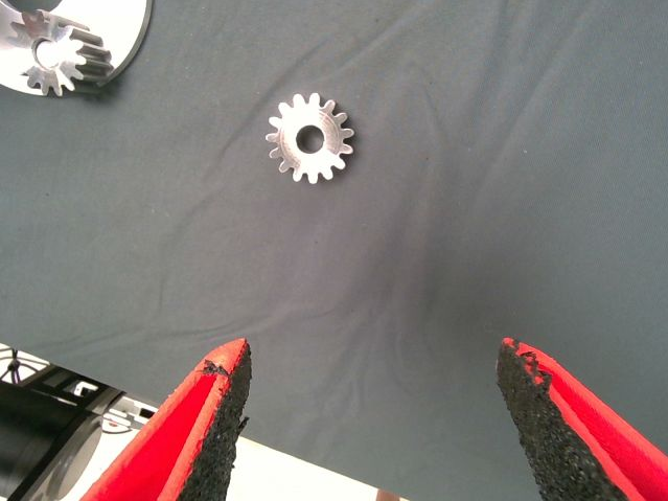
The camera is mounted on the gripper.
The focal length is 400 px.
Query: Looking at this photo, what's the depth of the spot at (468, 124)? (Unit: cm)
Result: approximately 24.4 cm
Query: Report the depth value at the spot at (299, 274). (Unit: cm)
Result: approximately 28.3 cm
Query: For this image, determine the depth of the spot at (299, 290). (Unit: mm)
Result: approximately 287 mm
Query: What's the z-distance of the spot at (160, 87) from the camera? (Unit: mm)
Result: approximately 246 mm
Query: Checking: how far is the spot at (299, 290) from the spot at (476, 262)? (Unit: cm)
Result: approximately 12.4 cm
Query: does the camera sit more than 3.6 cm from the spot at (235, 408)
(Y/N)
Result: Y
